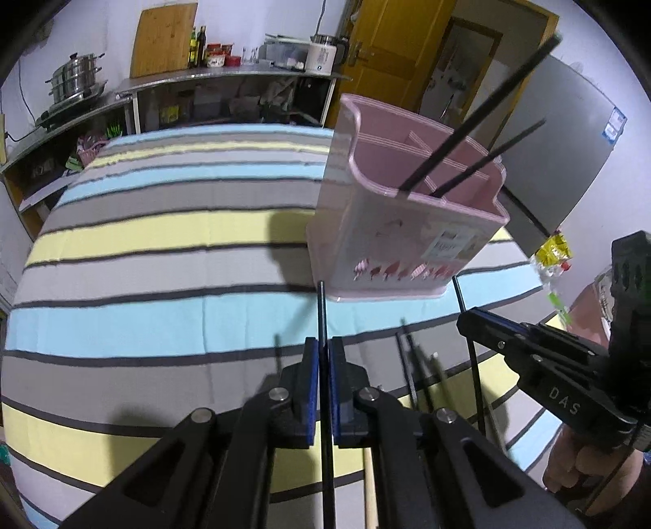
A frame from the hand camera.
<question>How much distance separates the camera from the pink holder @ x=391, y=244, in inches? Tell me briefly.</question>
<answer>The pink holder @ x=391, y=244 is at a depth of 6.7in.</answer>
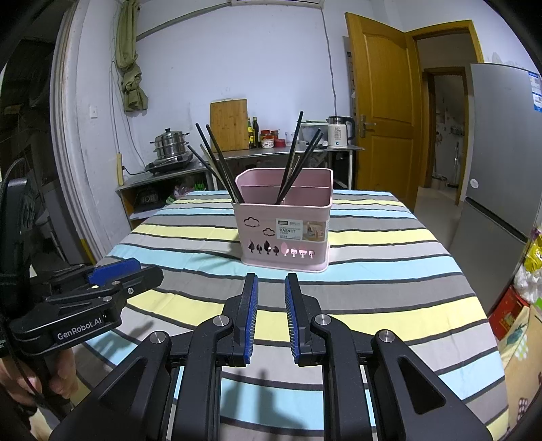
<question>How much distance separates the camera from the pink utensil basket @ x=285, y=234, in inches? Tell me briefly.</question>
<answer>The pink utensil basket @ x=285, y=234 is at a depth of 11.9in.</answer>
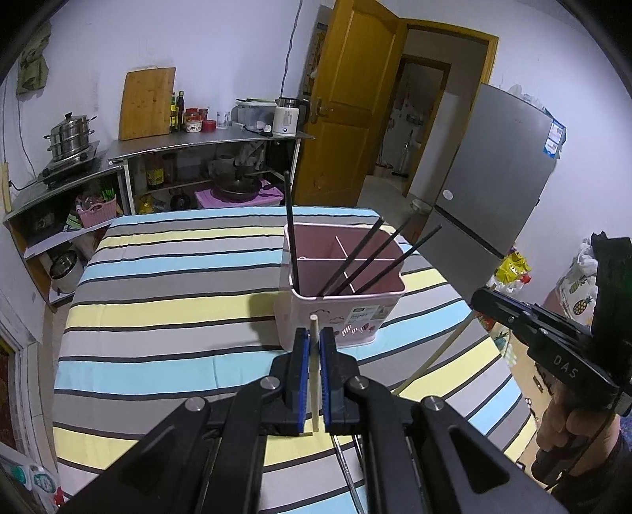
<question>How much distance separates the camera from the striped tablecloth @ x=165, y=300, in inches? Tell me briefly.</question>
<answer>The striped tablecloth @ x=165, y=300 is at a depth of 12.6in.</answer>
